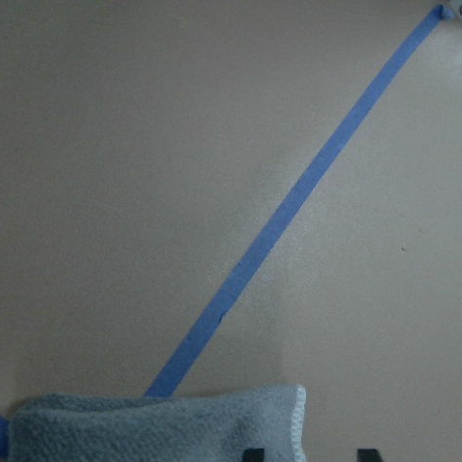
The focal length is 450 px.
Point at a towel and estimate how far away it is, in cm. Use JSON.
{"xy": [57, 427], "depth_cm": 16.4}
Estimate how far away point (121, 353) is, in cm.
18.3
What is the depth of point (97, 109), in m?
0.196
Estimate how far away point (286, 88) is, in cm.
24.9
